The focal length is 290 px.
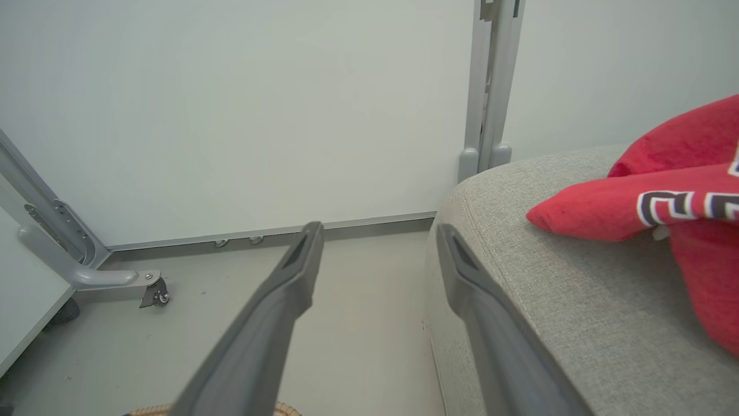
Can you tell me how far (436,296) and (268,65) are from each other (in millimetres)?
457

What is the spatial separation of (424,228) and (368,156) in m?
0.267

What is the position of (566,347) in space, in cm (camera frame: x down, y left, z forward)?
(8.5, -12.1, 16.8)

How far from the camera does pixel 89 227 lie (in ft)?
2.257

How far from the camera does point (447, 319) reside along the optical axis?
0.904 ft

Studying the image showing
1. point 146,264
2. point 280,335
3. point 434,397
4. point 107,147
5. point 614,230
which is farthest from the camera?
point 146,264

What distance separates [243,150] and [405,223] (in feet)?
1.424

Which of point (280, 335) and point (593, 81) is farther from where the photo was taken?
point (593, 81)

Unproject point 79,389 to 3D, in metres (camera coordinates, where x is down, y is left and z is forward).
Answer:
(0.353, 0.557, 0.512)

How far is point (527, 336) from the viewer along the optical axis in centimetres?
6.3

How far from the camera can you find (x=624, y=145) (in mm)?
317

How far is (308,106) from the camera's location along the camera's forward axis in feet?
1.731

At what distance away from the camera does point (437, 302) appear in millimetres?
320

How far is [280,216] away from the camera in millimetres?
681

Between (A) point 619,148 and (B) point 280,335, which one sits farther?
(A) point 619,148

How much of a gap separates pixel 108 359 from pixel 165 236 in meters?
0.285

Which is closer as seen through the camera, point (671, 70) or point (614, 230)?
point (614, 230)

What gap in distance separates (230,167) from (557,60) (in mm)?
659

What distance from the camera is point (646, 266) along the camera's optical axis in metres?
0.176

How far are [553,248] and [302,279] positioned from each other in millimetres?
208

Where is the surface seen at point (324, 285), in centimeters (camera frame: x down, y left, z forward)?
(17.7, 9.7, 64.0)

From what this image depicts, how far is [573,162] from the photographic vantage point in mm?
293

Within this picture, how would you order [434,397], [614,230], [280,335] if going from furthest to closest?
[434,397] > [614,230] > [280,335]
